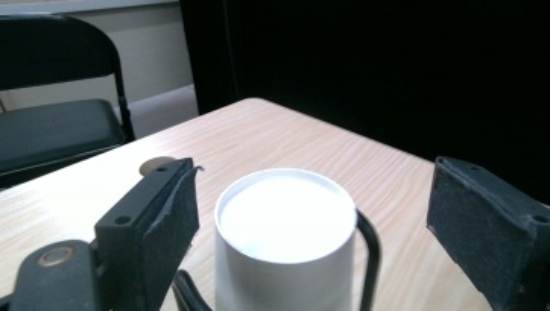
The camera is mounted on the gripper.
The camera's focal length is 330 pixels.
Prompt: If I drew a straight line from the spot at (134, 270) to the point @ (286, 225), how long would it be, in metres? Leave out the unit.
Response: 0.078

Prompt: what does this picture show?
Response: a white cylinder stands between two dark gripper fingers on a light wood-grain table, with a black chair in the background.

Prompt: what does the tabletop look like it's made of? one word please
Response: wood

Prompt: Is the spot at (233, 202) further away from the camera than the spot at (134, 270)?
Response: yes

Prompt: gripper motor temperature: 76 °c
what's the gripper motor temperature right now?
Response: the gripper motor is at 76 °c.

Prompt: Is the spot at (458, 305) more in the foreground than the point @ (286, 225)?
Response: no

